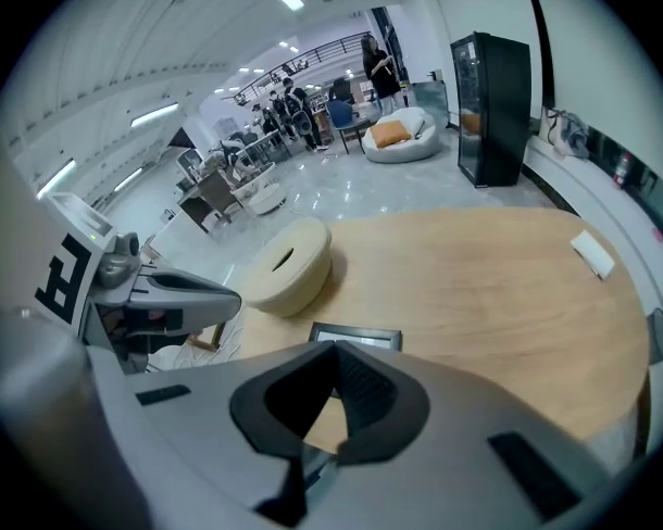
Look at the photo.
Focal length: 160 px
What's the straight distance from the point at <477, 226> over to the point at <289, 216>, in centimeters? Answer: about 155.5 cm
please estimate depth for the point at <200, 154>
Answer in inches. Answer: about 139.0 in
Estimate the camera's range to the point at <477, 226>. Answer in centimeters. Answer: about 27.4 cm
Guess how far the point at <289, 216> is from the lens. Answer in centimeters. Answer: about 158.5 cm
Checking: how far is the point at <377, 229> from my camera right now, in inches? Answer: about 14.9 in
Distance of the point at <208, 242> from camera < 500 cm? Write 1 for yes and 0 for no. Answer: 1
